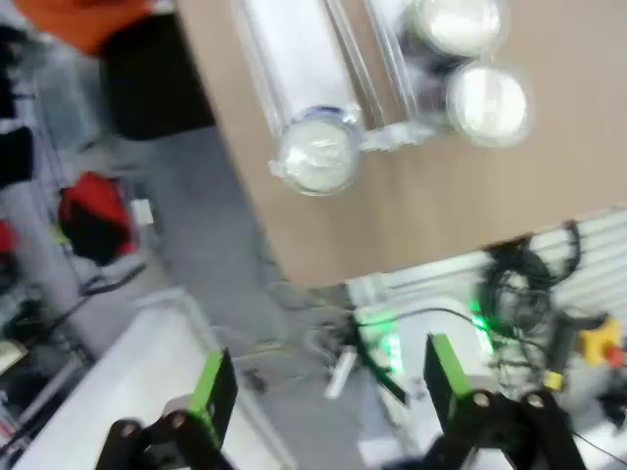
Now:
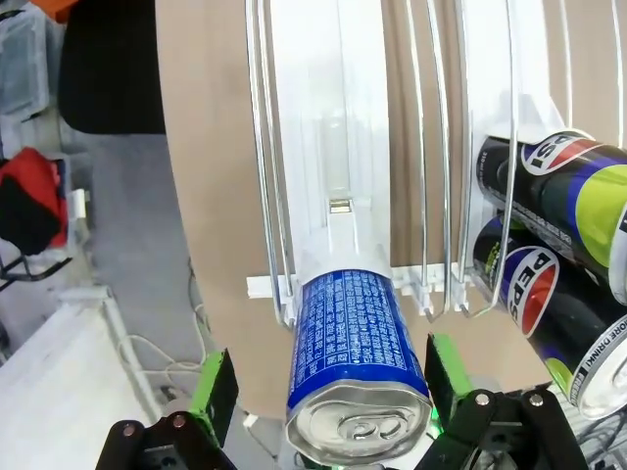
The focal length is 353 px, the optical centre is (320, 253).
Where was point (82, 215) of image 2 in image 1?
[150, 222]
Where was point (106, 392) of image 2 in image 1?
[193, 381]
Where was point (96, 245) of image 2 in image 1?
[166, 247]
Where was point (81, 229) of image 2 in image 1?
[151, 235]
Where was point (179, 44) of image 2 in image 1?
[202, 29]
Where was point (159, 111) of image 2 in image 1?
[199, 108]
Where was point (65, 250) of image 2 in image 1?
[137, 255]
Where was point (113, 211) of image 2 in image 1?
[176, 214]
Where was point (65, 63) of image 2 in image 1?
[109, 88]
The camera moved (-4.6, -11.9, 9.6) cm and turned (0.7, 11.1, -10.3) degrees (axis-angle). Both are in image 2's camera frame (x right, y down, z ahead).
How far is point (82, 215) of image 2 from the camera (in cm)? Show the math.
Match in image 1: (150, 222)
Lens distortion: too large to triangulate
Estimated depth ≈ 105.8 cm
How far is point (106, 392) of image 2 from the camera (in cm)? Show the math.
Match in image 1: (193, 381)
Lens distortion: too large to triangulate
Estimated depth ≈ 122.0 cm
